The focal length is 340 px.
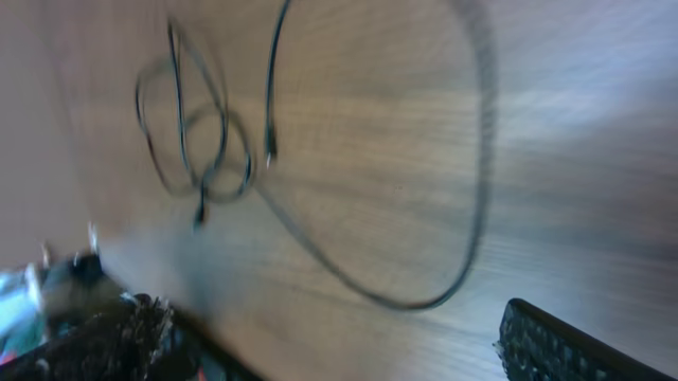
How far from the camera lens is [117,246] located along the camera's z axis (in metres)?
0.799

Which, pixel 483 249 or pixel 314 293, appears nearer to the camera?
pixel 483 249

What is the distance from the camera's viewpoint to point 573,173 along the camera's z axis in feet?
0.626

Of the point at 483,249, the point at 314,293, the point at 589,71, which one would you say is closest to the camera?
the point at 589,71

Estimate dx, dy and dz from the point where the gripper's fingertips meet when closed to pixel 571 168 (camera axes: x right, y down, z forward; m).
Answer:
(0.132, -0.046, 0.096)

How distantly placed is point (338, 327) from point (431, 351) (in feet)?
0.334

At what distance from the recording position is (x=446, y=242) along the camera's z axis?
0.251 metres

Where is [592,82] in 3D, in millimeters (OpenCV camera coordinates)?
(134, -56, 177)

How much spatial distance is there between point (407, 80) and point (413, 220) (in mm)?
104

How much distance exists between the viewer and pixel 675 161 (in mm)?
163

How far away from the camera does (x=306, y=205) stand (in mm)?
339

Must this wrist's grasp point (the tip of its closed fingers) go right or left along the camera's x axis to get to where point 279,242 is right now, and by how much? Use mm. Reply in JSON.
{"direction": "left", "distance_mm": 63}

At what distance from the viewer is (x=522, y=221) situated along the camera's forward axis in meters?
0.213

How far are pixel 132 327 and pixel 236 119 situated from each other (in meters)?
0.333

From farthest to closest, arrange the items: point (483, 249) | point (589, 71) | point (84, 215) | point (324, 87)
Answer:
point (84, 215) → point (324, 87) → point (483, 249) → point (589, 71)

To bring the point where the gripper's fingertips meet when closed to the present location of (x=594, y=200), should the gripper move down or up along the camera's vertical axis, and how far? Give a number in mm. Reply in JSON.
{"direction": "up", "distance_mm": 28}

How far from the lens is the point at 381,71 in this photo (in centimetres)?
25.5

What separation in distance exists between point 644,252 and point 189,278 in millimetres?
569

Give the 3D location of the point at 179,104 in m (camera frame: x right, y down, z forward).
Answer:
(-0.212, -0.114, 0.463)

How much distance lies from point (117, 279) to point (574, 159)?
3.249 feet

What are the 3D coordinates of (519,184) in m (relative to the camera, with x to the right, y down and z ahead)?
(0.113, -0.002, 0.210)

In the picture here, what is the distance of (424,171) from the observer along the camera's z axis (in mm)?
250

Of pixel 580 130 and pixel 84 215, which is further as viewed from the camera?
pixel 84 215

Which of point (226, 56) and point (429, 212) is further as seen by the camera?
point (226, 56)

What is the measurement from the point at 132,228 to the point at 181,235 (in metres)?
0.227

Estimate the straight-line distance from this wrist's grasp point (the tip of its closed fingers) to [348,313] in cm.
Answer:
25.5

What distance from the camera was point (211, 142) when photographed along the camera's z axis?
43.1 centimetres
